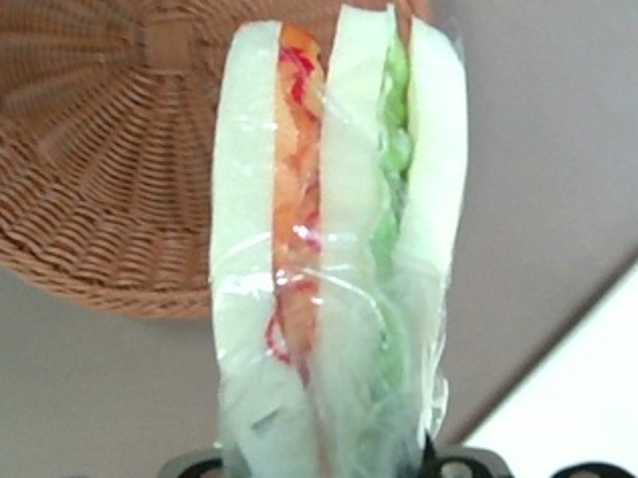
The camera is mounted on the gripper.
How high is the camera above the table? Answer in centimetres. ~44.7 cm
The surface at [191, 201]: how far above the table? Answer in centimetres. ~1.6 cm
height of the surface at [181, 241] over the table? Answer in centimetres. ~2.1 cm
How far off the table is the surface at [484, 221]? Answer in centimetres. ~0.0 cm
